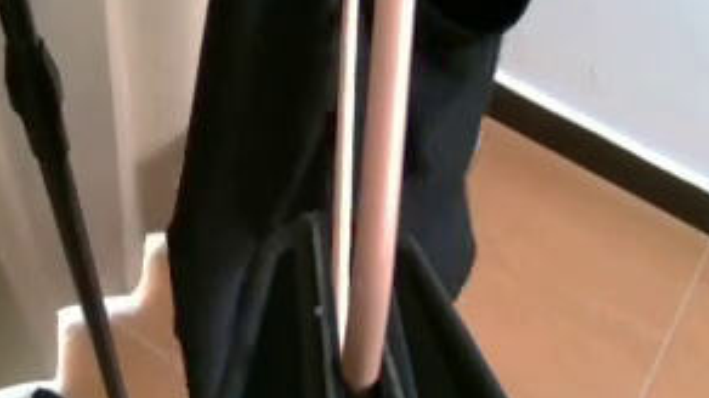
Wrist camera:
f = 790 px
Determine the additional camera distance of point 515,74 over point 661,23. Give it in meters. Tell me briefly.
by 0.23 m
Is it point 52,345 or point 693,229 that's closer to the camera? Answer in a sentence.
Pretty sure it's point 52,345.
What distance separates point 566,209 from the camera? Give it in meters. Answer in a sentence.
The camera is 1.60 m from point 566,209.
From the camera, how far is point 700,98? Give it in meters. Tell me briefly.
Somewhere near 1.46 m.
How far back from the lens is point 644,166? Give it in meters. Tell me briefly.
Estimated at 1.59 m.
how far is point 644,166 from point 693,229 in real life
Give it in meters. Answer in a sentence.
They're about 0.16 m apart.
